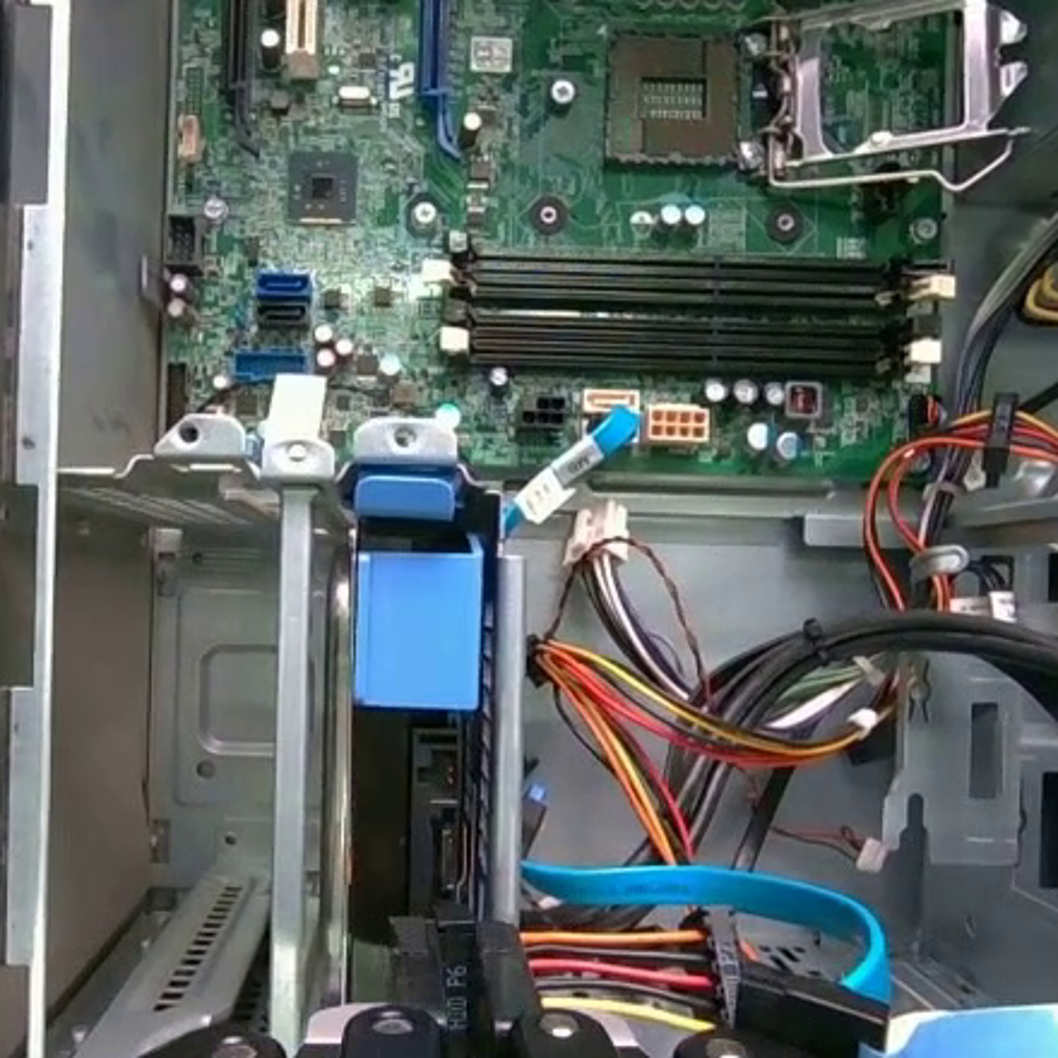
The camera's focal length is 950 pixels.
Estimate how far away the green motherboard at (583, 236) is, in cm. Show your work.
Real size ≈ 24.4 cm
Opposite edges: (169, 231), (941, 242)
Size in the image = √((941 - 169)² + (242 - 231)²) = 772 px
Depth = focal length × real size / size in the image = 950 × 24.4 / 772 = 30.0 cm
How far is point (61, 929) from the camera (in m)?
0.212
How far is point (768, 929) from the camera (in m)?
0.309
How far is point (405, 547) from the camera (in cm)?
16.2
